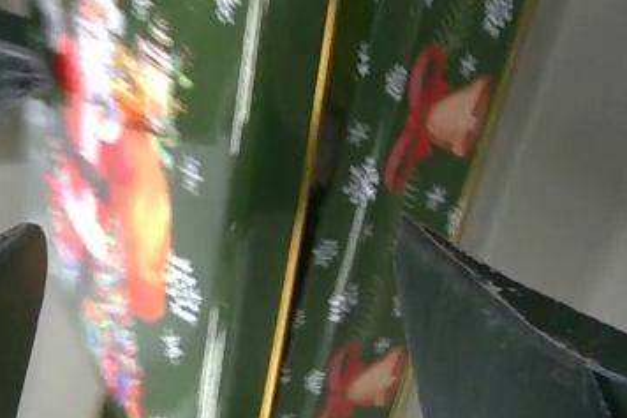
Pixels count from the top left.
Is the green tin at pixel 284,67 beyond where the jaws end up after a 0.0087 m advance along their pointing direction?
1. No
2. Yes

2

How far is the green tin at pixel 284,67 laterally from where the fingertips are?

0.013 m right.

